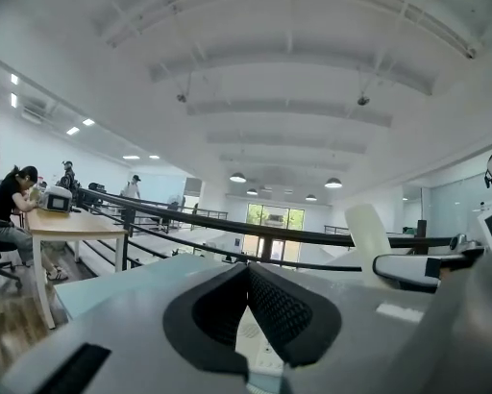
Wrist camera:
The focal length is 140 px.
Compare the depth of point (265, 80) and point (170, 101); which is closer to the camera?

Going with point (265, 80).

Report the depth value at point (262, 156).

5.39 metres.

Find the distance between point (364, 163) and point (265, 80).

About 4.32 metres apart.

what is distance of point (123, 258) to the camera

I'd estimate 1.20 metres.

